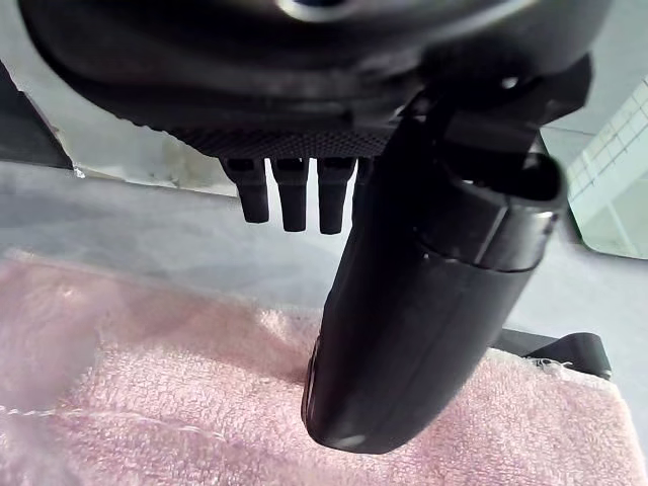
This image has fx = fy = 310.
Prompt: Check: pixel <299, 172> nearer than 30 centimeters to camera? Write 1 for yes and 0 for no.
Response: 1

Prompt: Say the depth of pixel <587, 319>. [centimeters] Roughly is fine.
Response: That's 25 centimeters.

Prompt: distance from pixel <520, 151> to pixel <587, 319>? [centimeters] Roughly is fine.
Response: Just about 27 centimeters.

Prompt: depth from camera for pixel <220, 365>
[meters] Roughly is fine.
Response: Around 0.16 meters.

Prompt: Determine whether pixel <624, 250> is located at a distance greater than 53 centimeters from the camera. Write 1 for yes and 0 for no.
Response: 0

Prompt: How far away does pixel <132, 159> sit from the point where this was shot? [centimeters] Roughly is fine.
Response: Pixel <132, 159> sits about 27 centimeters away.

